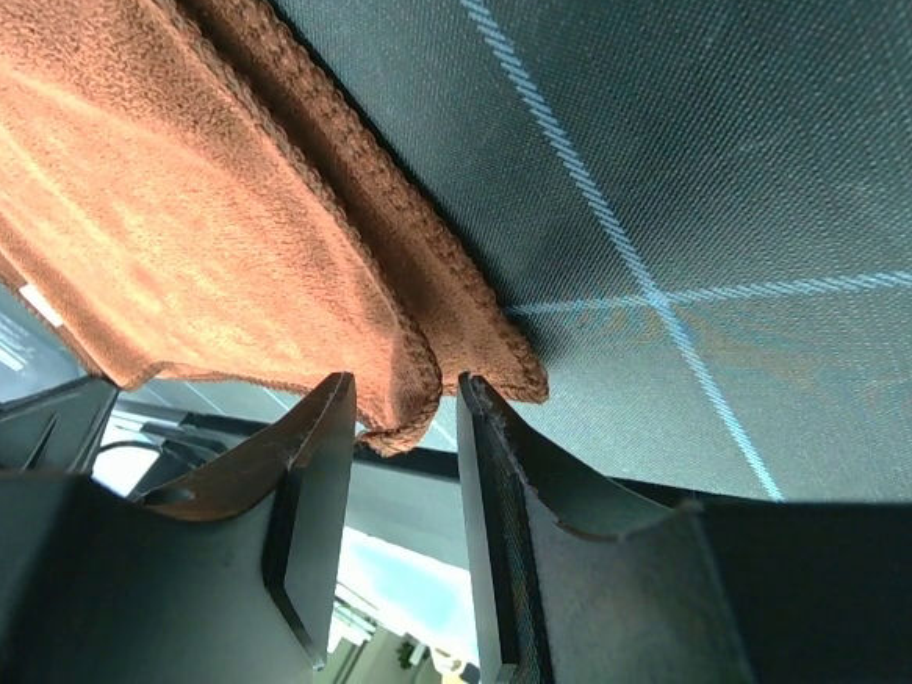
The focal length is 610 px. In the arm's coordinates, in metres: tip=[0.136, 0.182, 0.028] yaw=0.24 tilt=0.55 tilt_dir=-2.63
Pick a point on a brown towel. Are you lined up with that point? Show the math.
Brown towel: pixel (185, 187)
Where the gripper would land: (414, 366)
Offset right in the picture: about -0.068 m
Offset up in the picture: about 0.024 m
Picture right, in the arm's axes = (cos(yaw), sin(yaw)) = (cos(0.24), sin(0.24)) = (0.971, 0.238)
Picture up, in the arm's axes = (-sin(yaw), cos(yaw)) = (-0.238, 0.971)
Move = offset right * picture right + offset up * picture up = -0.068 * (0.971, 0.238) + 0.024 * (-0.238, 0.971) = (-0.072, 0.007) m
Goal = tip + move = (0.136, 0.182) + (-0.072, 0.007) = (0.064, 0.189) m
Distance to move = sqrt((-0.072)^2 + 0.007^2) = 0.072 m
Lined up (within 0.02 m)? 0.072 >= 0.02, so no
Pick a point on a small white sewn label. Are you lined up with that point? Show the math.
Small white sewn label: pixel (28, 291)
Where the gripper would land: (414, 366)
Offset right in the picture: about -0.224 m
Offset up in the picture: about -0.126 m, ignoring height (the point only appears above the landing spot because of the viewpoint)
Picture right, in the arm's axes = (cos(yaw), sin(yaw)) = (cos(0.24), sin(0.24)) = (0.971, 0.238)
Picture up, in the arm's axes = (-sin(yaw), cos(yaw)) = (-0.238, 0.971)
Move = offset right * picture right + offset up * picture up = -0.224 * (0.971, 0.238) + (-0.126) * (-0.238, 0.971) = (-0.188, -0.176) m
Goal = tip + move = (0.136, 0.182) + (-0.188, -0.176) = (-0.052, 0.006) m
Distance to move = sqrt((-0.188)^2 + (-0.176)^2) = 0.258 m
Lined up (within 0.02 m)? 0.258 >= 0.02, so no
